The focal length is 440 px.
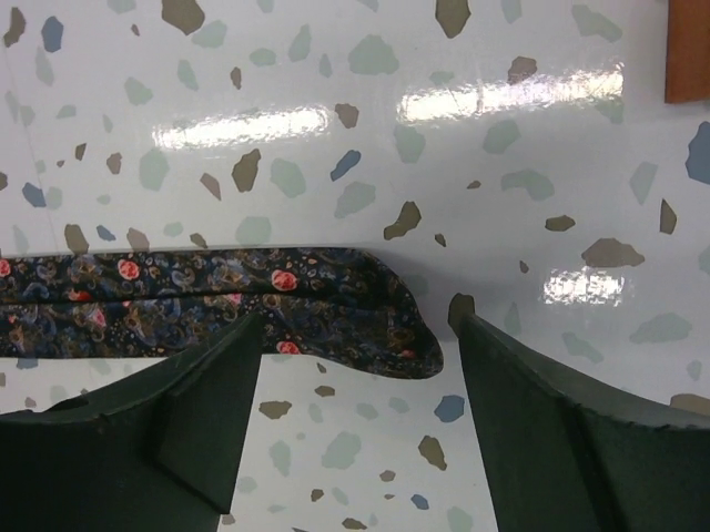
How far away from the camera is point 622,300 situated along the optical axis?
0.549 ft

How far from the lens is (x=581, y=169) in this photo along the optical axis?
159mm

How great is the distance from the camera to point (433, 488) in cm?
21.3

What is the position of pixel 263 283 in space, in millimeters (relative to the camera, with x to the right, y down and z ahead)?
(-46, 5, 200)

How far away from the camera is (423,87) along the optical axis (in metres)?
0.166

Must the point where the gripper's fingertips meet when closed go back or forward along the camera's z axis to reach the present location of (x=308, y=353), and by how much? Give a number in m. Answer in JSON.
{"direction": "forward", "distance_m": 0.050}

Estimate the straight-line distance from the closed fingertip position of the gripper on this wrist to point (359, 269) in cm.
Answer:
4.0

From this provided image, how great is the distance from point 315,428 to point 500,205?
0.463ft

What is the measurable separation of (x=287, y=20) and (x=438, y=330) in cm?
14.2

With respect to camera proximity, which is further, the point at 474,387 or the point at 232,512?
the point at 232,512

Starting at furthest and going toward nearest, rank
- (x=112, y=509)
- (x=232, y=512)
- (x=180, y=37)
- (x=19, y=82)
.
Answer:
(x=232, y=512) > (x=19, y=82) > (x=180, y=37) > (x=112, y=509)

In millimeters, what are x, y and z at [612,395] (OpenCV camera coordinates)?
(46, 23, 80)

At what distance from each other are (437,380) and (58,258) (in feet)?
0.678

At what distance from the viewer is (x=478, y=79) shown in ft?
0.526

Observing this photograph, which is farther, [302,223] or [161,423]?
[302,223]

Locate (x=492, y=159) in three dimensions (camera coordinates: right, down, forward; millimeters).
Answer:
(49, -44, 166)

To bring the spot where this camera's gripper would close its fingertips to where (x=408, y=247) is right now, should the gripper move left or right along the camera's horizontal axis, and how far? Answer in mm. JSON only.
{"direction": "right", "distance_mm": 20}

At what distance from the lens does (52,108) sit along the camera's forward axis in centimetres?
21.2

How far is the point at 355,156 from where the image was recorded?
0.590 ft

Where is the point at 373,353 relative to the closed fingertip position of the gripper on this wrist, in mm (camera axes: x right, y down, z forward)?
(5, 14, 22)

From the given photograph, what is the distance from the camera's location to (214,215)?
20.4 centimetres

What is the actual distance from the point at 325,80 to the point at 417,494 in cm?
19.8

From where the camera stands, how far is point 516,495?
0.313ft

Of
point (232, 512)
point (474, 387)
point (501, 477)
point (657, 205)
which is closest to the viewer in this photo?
point (501, 477)

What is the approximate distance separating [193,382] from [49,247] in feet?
0.670

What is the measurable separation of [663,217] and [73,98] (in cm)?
26.2
